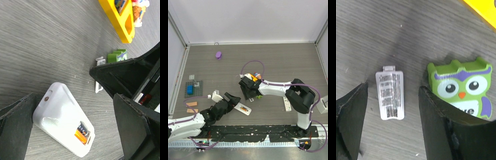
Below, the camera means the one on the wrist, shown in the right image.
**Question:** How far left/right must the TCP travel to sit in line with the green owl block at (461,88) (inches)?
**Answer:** Right: 2 inches

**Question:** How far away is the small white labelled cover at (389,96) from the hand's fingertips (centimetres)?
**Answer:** 1 centimetre

